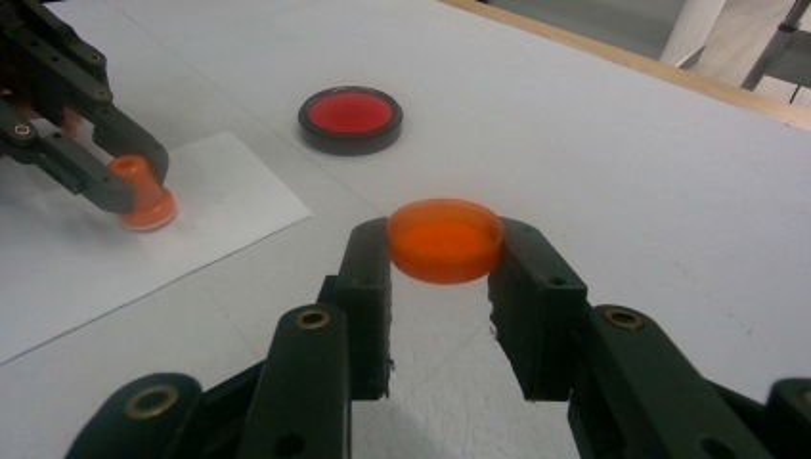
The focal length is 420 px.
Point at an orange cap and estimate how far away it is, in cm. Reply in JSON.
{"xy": [153, 213], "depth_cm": 20.5}
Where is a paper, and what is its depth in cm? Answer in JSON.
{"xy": [79, 264], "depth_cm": 19.1}
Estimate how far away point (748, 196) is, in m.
0.25
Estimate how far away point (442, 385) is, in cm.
15.8
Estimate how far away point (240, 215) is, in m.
0.22
